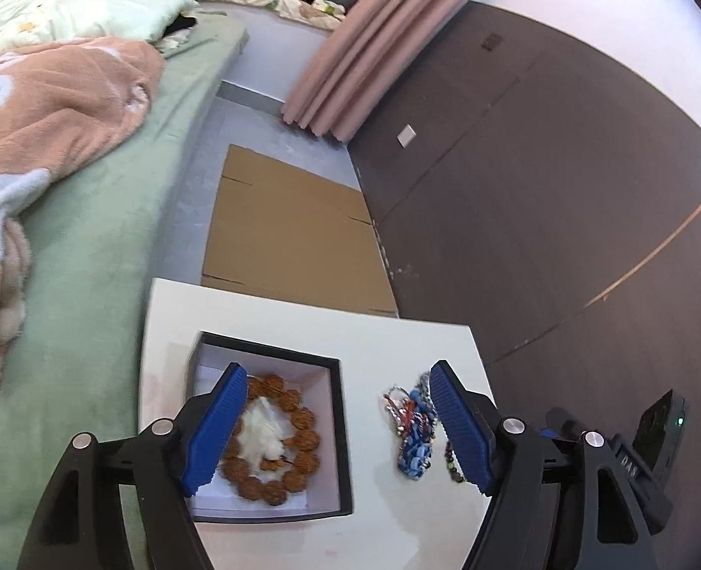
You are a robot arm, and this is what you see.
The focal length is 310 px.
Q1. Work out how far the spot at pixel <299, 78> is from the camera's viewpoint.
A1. It's 133.4 cm away.

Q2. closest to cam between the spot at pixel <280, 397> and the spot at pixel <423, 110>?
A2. That's the spot at pixel <280, 397>.

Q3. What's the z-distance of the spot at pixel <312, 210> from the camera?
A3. The camera is 118.5 cm from the spot at pixel <312, 210>.

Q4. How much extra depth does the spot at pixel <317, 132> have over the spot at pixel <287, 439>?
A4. About 128.2 cm.

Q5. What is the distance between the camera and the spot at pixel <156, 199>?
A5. That's 28.5 cm.

